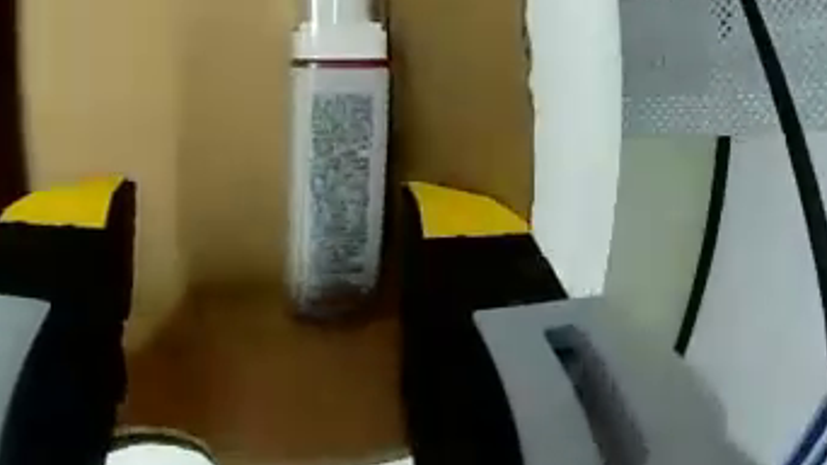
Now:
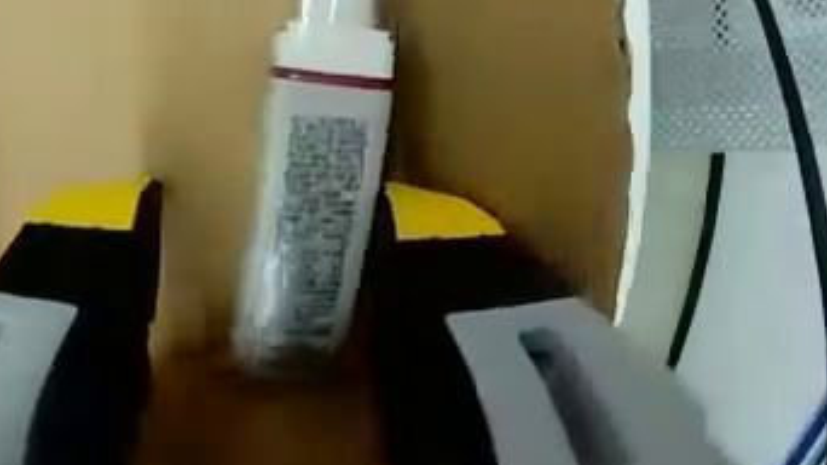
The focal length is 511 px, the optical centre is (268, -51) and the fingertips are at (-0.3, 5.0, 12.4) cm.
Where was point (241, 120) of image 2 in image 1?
[264, 103]
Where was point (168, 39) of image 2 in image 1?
[197, 40]
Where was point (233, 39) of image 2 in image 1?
[256, 37]
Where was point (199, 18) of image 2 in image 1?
[224, 20]
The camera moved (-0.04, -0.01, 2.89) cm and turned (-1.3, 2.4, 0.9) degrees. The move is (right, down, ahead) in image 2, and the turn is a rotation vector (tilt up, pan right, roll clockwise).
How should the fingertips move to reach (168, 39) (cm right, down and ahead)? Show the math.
In image 1: (197, 40)
Lens distortion: small
Without the rotation = (197, 40) rotated by (1.3, -2.4, -0.9) degrees = (177, 30)
Shift in x = 177 − 168 = 9 px, too small to triangulate
Estimated depth ≈ 13.4 cm
Right of the camera = (x − centre x) × depth ÷ focal length = (168 − 268) × 13.4 ÷ 511 = -2.6 cm
Down from the camera = (y − centre y) × depth ÷ focal length = (39 − (-51)) × 13.4 ÷ 511 = 2.4 cm
From the fingertips = (right, down, depth) − fingertips = (-2.6, 2.4, 13.4) − (-0.3, 5.0, 12.4) = (-2.3, -2.6, 1.0) cm
Between the fingers? no
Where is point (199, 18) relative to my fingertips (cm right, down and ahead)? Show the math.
In image 1: (224, 20)
Lens distortion: small
Without the rotation = (224, 20) rotated by (1.3, -2.4, -0.9) degrees = (204, 9)
Shift in y = 9 − 18 = -9 px, too small to triangulate
Estimated depth ≈ 13.6 cm
Right of the camera = (x − centre x) × depth ÷ focal length = (199 − 268) × 13.6 ÷ 511 = -1.8 cm
Down from the camera = (y − centre y) × depth ÷ focal length = (18 − (-51)) × 13.6 ÷ 511 = 1.8 cm
From the fingertips = (right, down, depth) − fingertips = (-1.8, 1.8, 13.6) − (-0.3, 5.0, 12.4) = (-1.5, -3.2, 1.2) cm
Between the fingers? no
